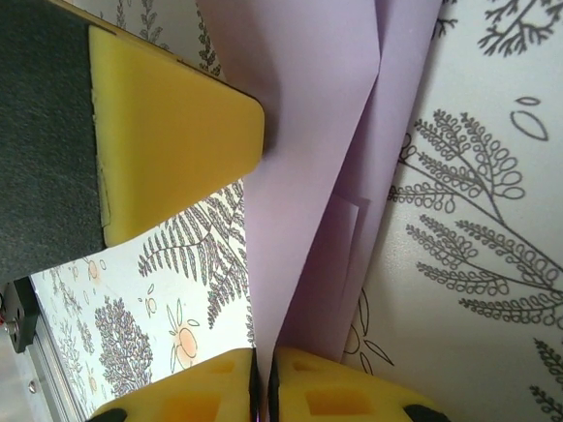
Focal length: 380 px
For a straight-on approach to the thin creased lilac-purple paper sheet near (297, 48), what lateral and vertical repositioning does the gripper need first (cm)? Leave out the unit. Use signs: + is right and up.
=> [0.8, 7.1]
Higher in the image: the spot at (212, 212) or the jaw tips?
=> the spot at (212, 212)
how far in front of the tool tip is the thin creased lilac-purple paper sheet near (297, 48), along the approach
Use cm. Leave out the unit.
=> 2.1
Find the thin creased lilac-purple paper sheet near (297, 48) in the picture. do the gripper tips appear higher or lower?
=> lower
